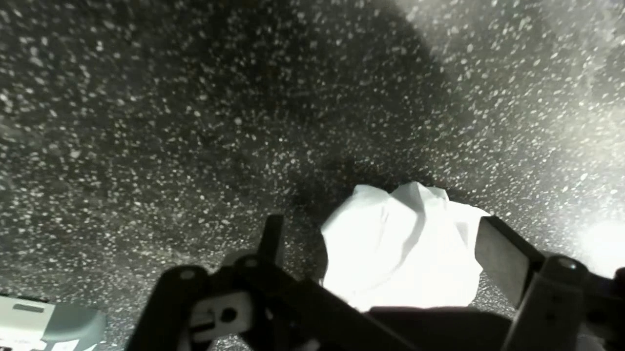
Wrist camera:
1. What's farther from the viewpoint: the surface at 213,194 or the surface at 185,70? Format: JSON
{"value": "surface at 213,194"}
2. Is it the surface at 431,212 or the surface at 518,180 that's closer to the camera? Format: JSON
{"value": "surface at 431,212"}
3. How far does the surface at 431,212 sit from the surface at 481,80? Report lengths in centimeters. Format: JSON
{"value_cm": 6.4}
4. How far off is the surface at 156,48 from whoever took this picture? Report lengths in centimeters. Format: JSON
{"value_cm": 13.0}
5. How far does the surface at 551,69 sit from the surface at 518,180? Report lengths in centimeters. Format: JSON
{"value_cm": 7.0}
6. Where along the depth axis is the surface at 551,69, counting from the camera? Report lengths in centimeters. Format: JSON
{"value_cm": 15.8}
